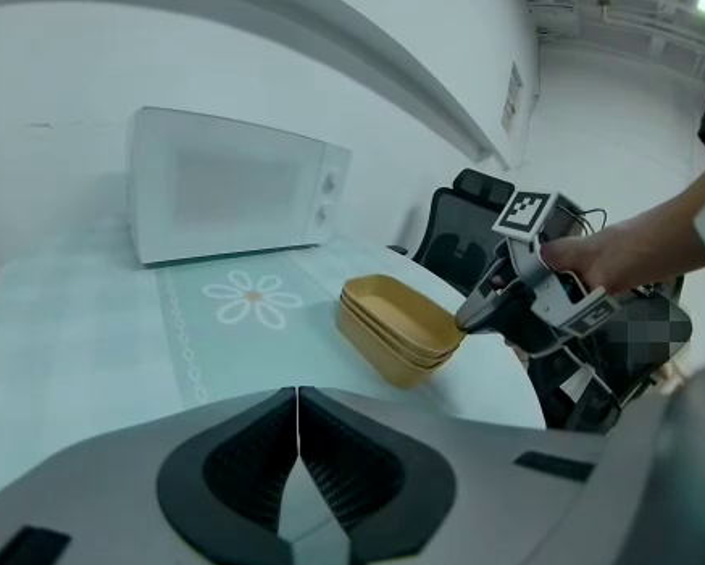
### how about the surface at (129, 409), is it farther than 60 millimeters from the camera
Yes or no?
yes

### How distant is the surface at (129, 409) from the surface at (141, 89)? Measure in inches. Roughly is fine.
approx. 30 inches

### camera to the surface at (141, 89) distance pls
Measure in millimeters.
approx. 373 millimeters

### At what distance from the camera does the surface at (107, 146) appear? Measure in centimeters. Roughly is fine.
approx. 38 centimeters

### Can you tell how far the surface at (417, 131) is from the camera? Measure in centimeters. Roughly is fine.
approx. 123 centimeters

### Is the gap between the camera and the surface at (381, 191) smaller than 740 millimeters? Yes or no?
no

